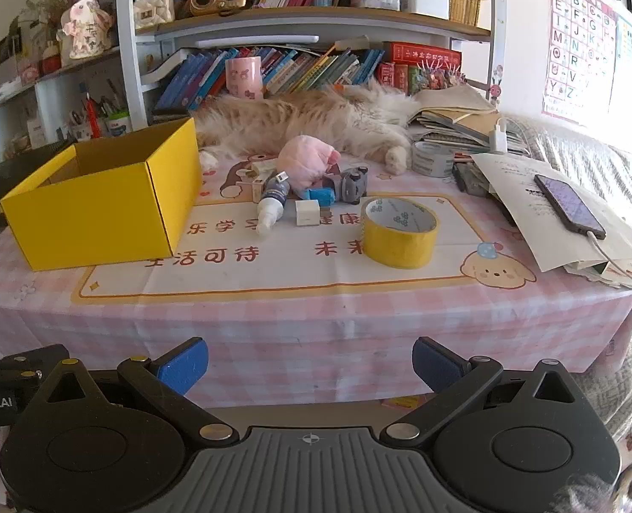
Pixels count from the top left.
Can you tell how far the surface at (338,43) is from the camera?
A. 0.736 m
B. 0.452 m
A.
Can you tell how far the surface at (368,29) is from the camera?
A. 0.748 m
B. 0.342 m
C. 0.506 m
A.
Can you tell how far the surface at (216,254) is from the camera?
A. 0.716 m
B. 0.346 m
B.
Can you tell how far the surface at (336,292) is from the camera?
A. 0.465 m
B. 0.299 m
B.
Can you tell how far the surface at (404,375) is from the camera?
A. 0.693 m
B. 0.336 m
B.
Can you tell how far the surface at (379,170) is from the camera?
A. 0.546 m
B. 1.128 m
A.
